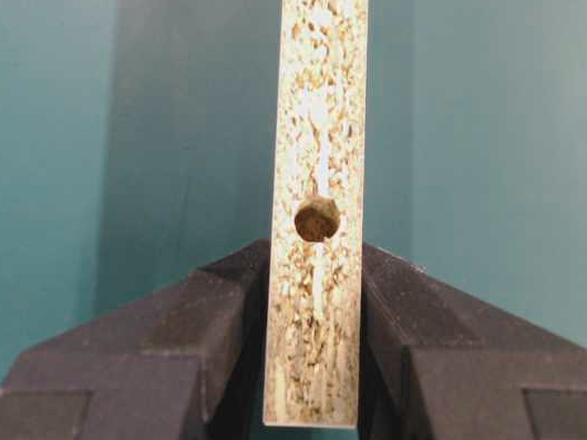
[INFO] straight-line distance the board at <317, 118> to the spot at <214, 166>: 5.6 centimeters
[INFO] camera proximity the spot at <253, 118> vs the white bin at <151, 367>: not in this picture
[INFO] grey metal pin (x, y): not visible
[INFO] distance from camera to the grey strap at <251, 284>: no grey strap visible
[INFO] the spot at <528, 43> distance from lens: 18.0 centimeters
